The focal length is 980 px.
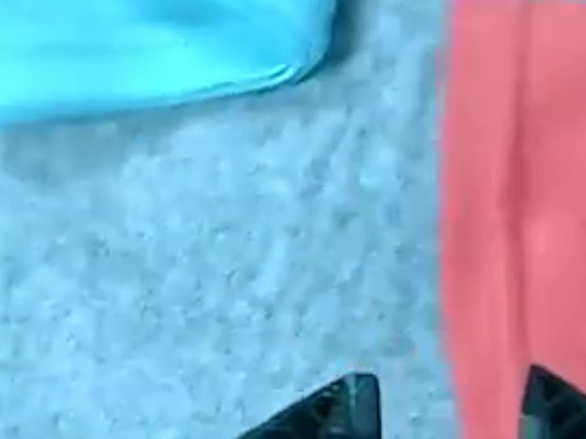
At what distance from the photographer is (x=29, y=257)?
0.24m

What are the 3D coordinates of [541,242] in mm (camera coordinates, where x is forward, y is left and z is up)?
(219, -57, -5)

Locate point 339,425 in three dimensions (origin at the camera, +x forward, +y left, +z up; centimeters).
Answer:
(11.6, -0.5, -2.4)

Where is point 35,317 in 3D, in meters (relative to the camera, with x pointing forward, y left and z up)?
(0.239, 0.060, -0.023)

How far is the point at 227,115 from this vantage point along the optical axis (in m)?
0.23

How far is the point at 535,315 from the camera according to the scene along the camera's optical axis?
0.22 metres

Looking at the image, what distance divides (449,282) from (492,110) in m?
0.04

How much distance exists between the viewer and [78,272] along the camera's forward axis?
0.781 feet

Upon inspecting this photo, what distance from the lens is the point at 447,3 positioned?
8.90 inches

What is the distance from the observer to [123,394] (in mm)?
234

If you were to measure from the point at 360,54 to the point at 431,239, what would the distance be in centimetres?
4.6

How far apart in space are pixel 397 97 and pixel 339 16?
0.078ft

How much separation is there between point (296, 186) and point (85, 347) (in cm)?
6.2

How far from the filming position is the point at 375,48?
228mm

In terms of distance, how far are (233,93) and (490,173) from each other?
6.3 centimetres

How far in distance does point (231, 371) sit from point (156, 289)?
0.03 metres

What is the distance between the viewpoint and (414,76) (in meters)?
0.23

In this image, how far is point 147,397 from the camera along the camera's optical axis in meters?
0.23
